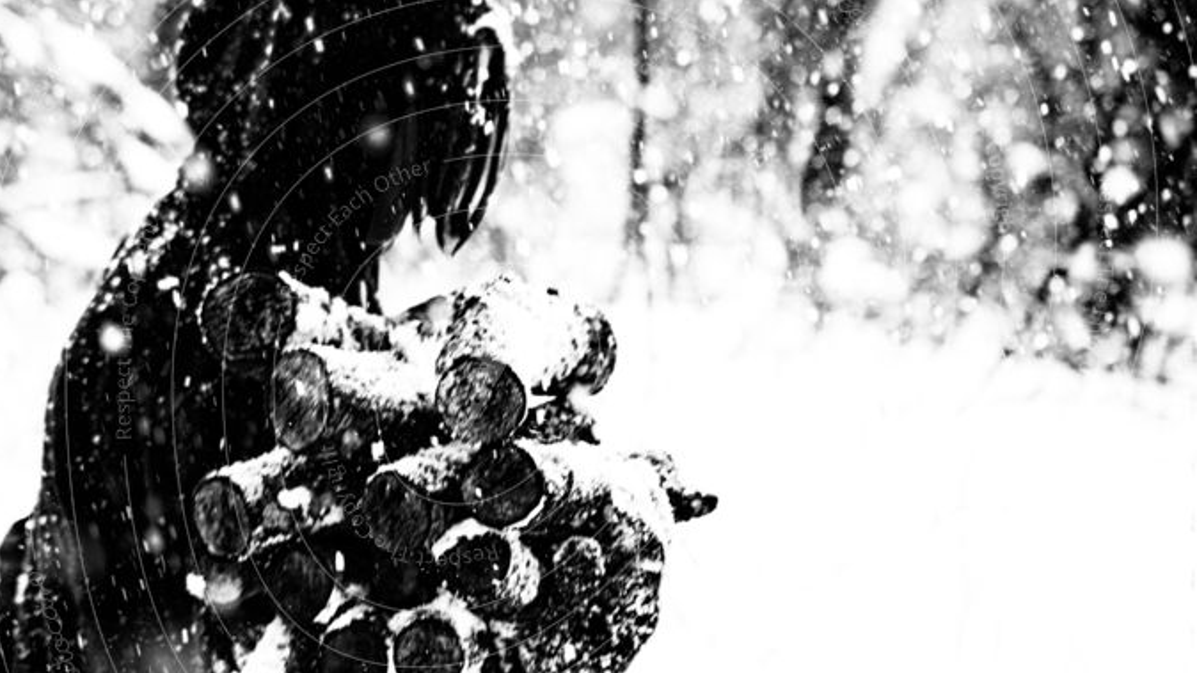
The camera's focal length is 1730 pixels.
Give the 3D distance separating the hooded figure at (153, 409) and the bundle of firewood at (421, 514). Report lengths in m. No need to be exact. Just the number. 0.3
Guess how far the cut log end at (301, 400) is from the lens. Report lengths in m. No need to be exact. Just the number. 1.3
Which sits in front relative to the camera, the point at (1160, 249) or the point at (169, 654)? point at (169, 654)
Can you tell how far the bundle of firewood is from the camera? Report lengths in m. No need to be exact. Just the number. 1.3
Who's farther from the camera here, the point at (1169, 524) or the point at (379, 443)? point at (1169, 524)
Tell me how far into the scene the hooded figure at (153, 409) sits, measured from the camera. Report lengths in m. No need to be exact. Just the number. 1.5
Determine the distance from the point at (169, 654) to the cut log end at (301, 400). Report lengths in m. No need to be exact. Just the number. 0.3
